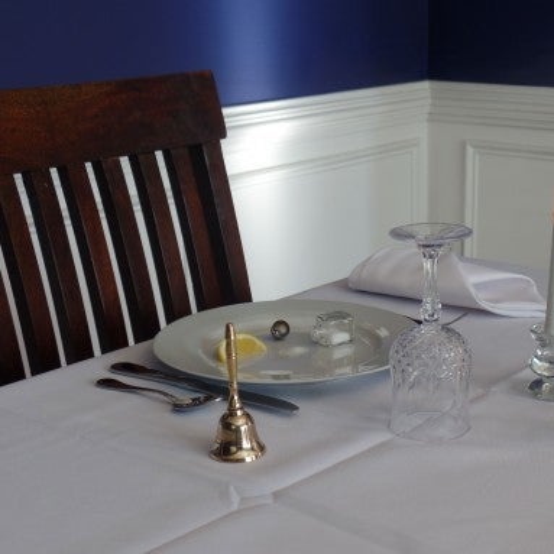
Taking the crystal goblet @ (430, 353) as the closer one, how much farther is the folded white napkin @ (450, 282) (feet)?
-> 1 foot
Can you measure the crystal goblet @ (430, 353) to the folded white napkin @ (450, 282)?
(A) 2 feet
(B) 5 feet
(C) 1 foot
-> C
Looking at this photo, what's the depth of the place setting silverware @ (203, 386)?
(A) 5 feet
(B) 2 feet
(C) 1 foot
-> A
